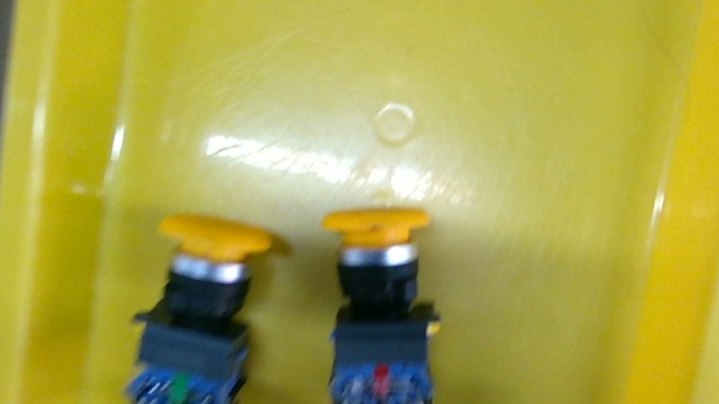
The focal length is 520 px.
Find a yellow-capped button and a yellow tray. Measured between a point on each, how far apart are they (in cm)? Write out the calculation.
Yellow-capped button: at (219, 240), depth ≈ 17.8 cm
Yellow tray: at (574, 94), depth ≈ 20.0 cm
Offset in the image plane ≈ 14.3 cm
Depth offset = 20.0 - 17.8 = 2.2 cm
Total distance = √(offset in the image plane² + depth offset²) = √(14.3² + 2.2²) = 14.5 cm
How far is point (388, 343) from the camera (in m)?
0.18
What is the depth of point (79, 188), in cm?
19.1
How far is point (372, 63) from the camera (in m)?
0.20
